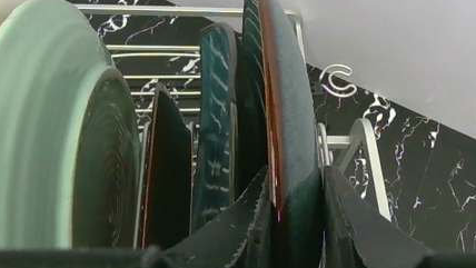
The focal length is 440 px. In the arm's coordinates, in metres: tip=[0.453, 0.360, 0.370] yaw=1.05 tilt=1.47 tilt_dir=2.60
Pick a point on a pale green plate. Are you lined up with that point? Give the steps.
Pale green plate: pixel (45, 166)
Spot straight below the gripper: (299, 177)
Error right in the picture ≈ -0.086 m
Error up in the picture ≈ 0.001 m
Picture right, in the arm's axes = (cos(yaw), sin(yaw)) = (cos(1.05), sin(1.05)) = (0.498, 0.867)
Picture up, in the arm's axes = (-sin(yaw), cos(yaw)) = (-0.867, 0.498)
Move = error right × picture right + error up × picture up = -0.086 × (0.498, 0.867) + 0.001 × (-0.867, 0.498) = (-0.044, -0.074) m
New position = tip + move = (0.453, 0.360) + (-0.044, -0.074) = (0.409, 0.286) m
Distance to move = √((-0.044)² + (-0.074)²) = 0.086 m
Lined up (within 0.02 m)? 0.086 ≥ 0.02, so no
